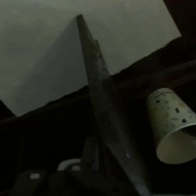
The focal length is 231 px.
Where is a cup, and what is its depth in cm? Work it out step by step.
Pixel: (173, 113)
Edge pixels: (155, 146), (190, 109)
Span in pixels = sqrt((190 - 155)^2 + (146 - 109)^2) = 51 px
Real span ≈ 8.0 cm
Depth = focal length * real span / span in pixels = 231 * 8.0 / 51 = 36.2 cm
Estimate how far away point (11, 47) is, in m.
0.317
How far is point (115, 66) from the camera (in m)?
0.368
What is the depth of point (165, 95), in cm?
38.7
